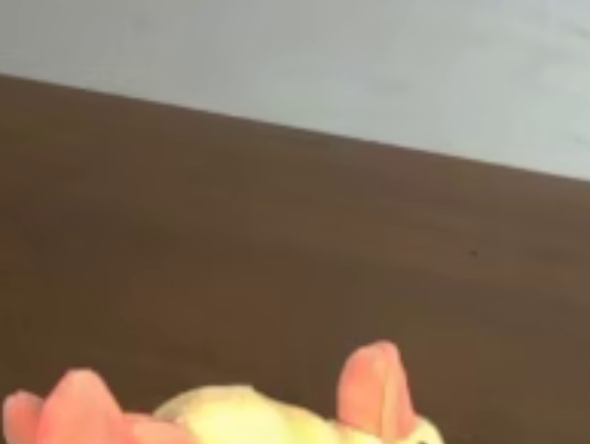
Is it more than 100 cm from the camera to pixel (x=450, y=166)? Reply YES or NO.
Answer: NO
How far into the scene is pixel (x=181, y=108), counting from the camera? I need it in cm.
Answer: approx. 68.6 cm
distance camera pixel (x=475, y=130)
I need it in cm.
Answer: approx. 62.8 cm
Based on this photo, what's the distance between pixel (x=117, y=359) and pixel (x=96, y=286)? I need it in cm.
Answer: approx. 6.3 cm
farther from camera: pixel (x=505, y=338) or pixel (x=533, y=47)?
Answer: pixel (x=533, y=47)
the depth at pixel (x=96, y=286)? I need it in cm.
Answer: approx. 47.7 cm
